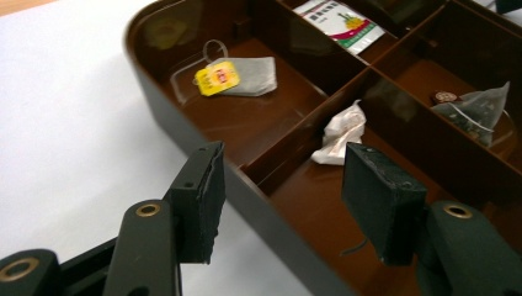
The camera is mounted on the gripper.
the yellow tag near <218, 77> est. width - 0.03 m
